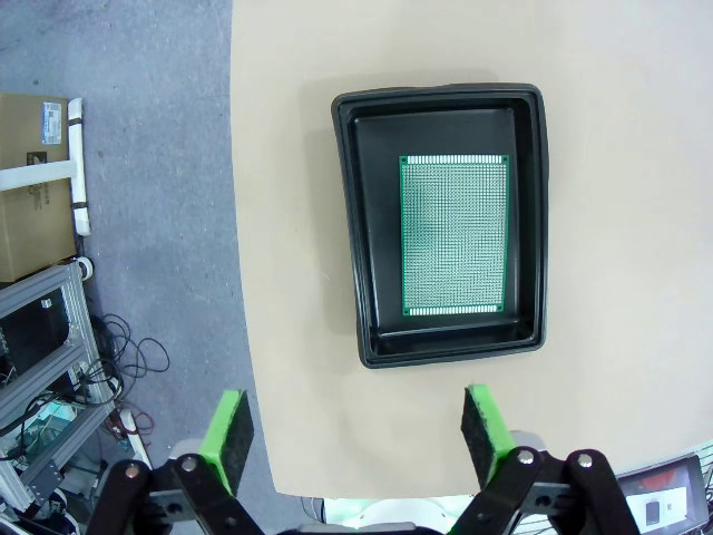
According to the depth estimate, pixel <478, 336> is 11.6 inches from the camera.
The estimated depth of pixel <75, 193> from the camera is 45.4 inches.
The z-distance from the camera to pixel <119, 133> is 43.4 inches.
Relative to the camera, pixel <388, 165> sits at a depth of 10.7 inches.
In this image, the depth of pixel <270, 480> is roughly 58.3 inches.
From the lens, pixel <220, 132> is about 42.9 inches away.
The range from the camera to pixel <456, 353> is 11.1 inches.
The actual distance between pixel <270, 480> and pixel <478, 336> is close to 59.5 inches.
